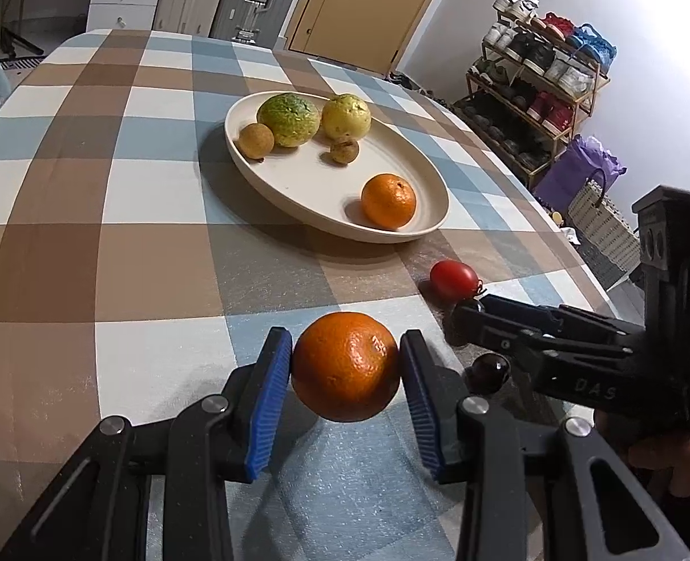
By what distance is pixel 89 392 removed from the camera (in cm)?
11.4

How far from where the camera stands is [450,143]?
48.7 centimetres

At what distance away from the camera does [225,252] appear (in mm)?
192

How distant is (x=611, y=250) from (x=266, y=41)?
5.905ft

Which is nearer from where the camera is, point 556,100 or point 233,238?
point 233,238

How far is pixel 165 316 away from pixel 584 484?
0.17m

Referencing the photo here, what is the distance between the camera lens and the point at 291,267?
20.7cm

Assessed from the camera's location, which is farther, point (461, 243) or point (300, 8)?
point (300, 8)

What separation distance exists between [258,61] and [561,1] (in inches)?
80.51

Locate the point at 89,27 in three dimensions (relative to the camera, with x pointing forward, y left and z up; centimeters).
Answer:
(97.4, 120.0, 112.7)

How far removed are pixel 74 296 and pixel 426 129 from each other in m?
0.49

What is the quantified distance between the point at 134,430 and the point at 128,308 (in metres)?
0.09

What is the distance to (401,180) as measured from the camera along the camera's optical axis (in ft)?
0.82

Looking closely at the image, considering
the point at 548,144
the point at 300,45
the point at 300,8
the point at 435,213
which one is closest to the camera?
the point at 435,213

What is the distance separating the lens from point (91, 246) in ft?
0.50

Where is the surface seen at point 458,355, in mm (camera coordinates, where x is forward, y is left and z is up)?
(215, -72, -49)

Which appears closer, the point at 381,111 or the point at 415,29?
the point at 381,111

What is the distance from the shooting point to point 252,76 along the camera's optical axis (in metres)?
0.37

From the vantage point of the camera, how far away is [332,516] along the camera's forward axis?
0.13 m

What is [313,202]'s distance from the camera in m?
0.25

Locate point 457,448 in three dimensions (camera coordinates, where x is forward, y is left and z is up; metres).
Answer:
(0.070, -0.025, -0.038)

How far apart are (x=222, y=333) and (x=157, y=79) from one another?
296 millimetres

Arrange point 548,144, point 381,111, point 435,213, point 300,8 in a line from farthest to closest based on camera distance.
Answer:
point 300,8 → point 548,144 → point 381,111 → point 435,213
